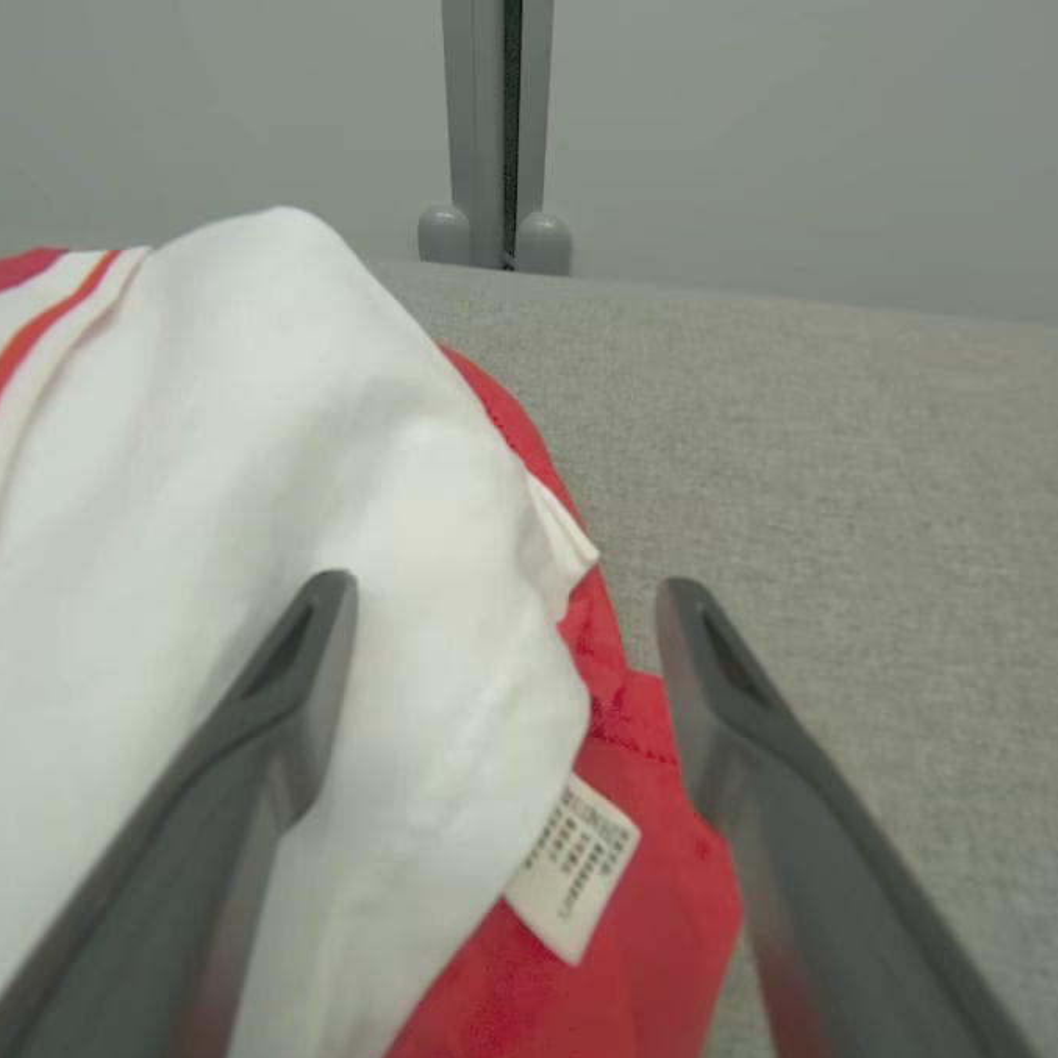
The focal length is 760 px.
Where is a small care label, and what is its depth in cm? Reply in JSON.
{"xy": [574, 864], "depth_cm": 11.5}
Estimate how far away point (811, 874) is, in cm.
6.6
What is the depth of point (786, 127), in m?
0.451
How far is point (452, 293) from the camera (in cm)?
25.7
